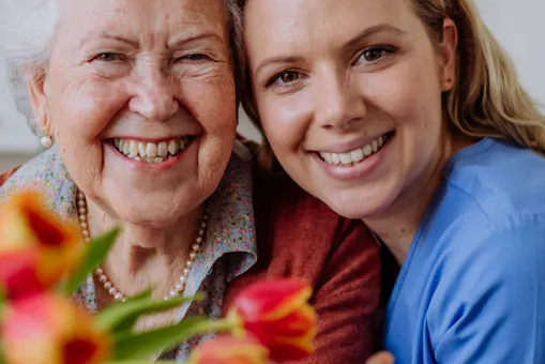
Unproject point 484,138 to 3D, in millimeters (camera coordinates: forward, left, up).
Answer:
(1108, -235, 48)

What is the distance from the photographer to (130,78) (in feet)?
3.33

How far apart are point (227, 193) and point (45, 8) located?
10.7 inches

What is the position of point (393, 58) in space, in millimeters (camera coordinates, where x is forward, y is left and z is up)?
(1043, -126, 128)

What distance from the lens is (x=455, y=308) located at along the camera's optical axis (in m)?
0.91

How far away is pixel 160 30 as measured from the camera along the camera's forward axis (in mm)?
1007

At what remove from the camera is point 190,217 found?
1118 mm

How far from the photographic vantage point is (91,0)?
102 centimetres

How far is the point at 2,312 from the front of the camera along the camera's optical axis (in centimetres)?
47

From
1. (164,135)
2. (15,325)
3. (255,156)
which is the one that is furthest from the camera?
(255,156)

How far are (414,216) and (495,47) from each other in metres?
0.23

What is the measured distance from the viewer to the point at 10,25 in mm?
1106

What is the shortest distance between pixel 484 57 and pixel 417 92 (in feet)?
0.45

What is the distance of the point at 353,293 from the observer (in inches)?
41.3

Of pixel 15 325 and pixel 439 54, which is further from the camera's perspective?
pixel 439 54

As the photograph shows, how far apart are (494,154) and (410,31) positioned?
157mm

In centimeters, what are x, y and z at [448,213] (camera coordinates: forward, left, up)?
(101, -18, -3)

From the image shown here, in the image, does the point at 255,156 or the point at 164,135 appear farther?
the point at 255,156

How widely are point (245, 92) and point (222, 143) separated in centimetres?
11

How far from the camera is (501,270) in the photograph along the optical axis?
2.90 ft

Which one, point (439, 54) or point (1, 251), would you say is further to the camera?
point (439, 54)

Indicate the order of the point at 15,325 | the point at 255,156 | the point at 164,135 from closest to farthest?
the point at 15,325
the point at 164,135
the point at 255,156

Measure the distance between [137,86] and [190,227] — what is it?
0.19m
